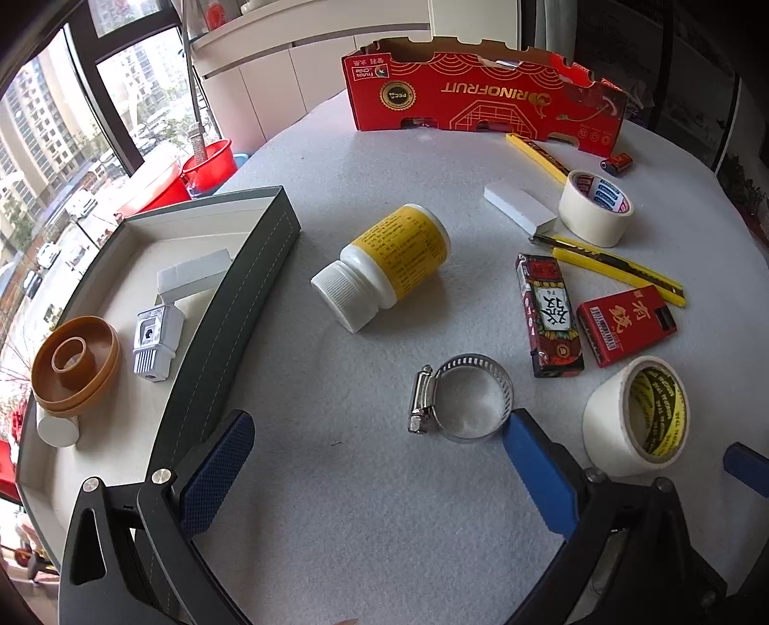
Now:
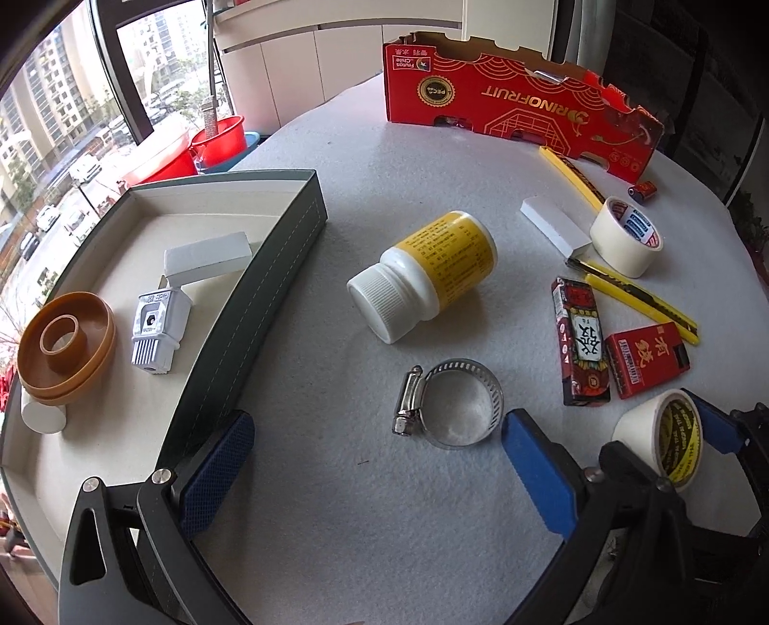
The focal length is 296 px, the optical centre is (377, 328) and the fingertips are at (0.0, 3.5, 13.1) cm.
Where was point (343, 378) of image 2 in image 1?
[316, 368]
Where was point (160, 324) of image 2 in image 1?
[157, 336]
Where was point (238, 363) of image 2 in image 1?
[223, 364]
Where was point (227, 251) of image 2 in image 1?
[211, 267]
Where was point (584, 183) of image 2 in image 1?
[551, 163]
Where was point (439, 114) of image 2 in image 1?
[404, 117]
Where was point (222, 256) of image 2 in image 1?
[207, 272]
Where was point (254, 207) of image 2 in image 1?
[234, 226]
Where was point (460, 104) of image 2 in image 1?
[422, 104]
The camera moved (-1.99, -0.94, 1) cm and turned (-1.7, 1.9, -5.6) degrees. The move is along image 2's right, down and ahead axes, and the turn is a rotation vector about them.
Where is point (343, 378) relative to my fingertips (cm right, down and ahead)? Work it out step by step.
Match in image 1: (316, 368)
Lens distortion: small
Corrected for the turn = (316, 368) rotated by (1.7, -1.9, 5.6) degrees = (303, 353)
Shift in x = 303 − 343 = -40 px
Pixels from centre = 303 − 377 = -74 px
Depth = (focal length × move right − pixels from centre × move ahead) ÷ shift = (296 × (-1.99) − (-74) × 1) ÷ (-40) = (-589.04 − (-74)) ÷ (-40) = -515.04 ÷ (-40) = 12.9 cm
Right of the camera = (x − centre x) × depth ÷ focal length = (343 − 377) × 12.9 ÷ 296 = -1.5 cm
Down from the camera = (y − centre y) × depth ÷ focal length = (378 − 328) × 12.9 ÷ 296 = 2.2 cm
Offset = (right, down, depth) − fingertips = (-1.5, 2.2, 12.9) − (0.0, 3.5, 13.1) = (-1.5, -1.3, -0.2) cm
Is that point where the fingertips would close? maybe
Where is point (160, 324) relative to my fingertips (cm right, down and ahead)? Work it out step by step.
Match in image 1: (157, 336)
Lens distortion: too large to triangulate
Estimated depth ≈ 11.5 cm
Right of the camera ≈ -10.5 cm
Down from the camera ≈ -0.2 cm
Offset = (right, down, depth) − fingertips = (-10.5, -0.2, 11.5) − (0.0, 3.5, 13.1) = (-10.5, -3.7, -1.6) cm
Is that point where the fingertips would close? no
